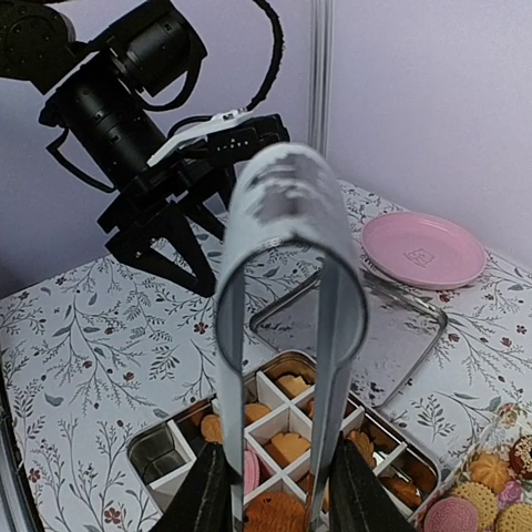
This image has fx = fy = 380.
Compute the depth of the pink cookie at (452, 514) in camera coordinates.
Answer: 230 millimeters
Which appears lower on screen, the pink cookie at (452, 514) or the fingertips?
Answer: the pink cookie at (452, 514)
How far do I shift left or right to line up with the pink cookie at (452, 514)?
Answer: 140 millimeters to the right
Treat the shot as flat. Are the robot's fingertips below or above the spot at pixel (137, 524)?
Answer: above
